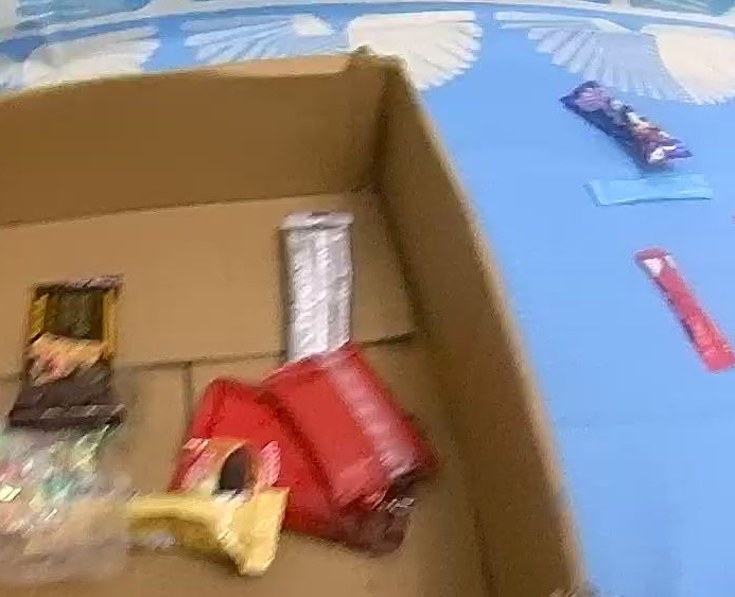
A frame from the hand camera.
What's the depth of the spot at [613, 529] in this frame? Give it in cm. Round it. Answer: 40
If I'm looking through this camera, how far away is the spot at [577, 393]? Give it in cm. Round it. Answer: 46
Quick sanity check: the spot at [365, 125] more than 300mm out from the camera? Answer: yes
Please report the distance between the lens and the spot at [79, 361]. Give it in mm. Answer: 377
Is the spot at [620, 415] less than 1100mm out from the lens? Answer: yes
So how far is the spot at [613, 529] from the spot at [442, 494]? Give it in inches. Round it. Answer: 4
